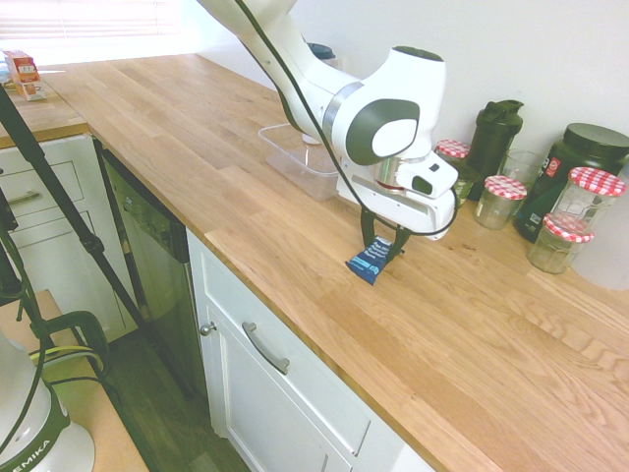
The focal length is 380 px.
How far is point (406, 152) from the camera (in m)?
0.523
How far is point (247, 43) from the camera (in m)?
0.414
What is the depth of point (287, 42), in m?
0.444
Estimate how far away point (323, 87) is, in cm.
47.7
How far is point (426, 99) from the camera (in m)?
0.477
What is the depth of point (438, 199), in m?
0.540
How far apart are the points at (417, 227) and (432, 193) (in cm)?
7.8
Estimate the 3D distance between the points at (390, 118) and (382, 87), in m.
0.042
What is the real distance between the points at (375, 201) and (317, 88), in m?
0.213
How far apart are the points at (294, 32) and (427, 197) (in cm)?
27.6
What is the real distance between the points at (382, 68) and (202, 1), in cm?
23.1
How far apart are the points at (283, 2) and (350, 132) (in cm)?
16.5
